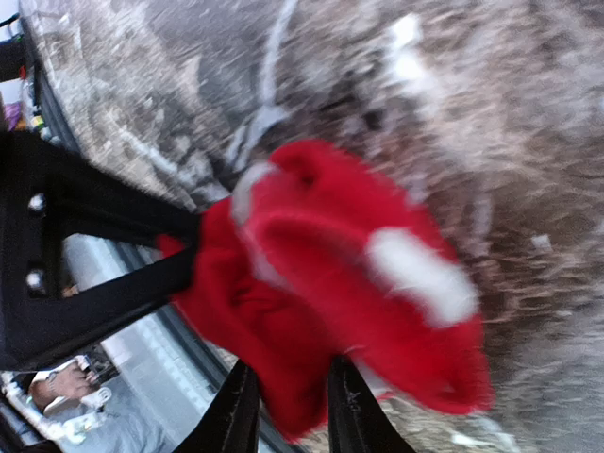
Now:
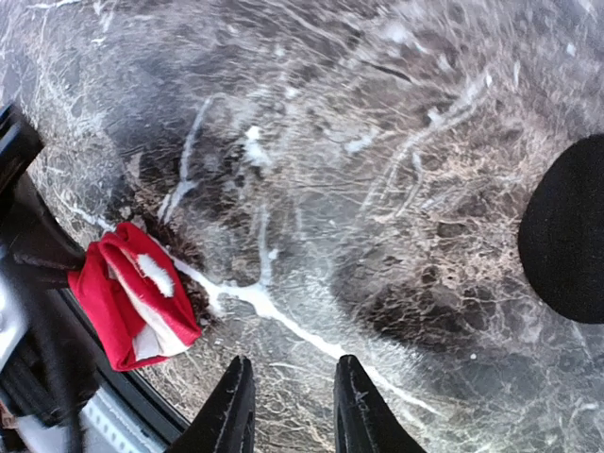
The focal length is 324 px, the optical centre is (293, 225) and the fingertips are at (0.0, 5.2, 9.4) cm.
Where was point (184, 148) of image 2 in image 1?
[268, 49]
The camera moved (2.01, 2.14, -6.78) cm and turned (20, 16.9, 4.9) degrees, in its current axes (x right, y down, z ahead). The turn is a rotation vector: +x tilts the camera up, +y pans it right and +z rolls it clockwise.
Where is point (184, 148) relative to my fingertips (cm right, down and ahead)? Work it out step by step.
In image 1: (268, 49)
Lens distortion: too large to triangulate
Depth by eye ≈ 15.5 cm
Right of the camera ≈ -5.5 cm
Down from the camera ≈ -3.9 cm
Offset = (right, down, depth) − fingertips = (-5.5, -3.9, 15.5) − (0.0, 5.2, 9.4) = (-5.5, -9.1, 6.1) cm
Between the fingers? no
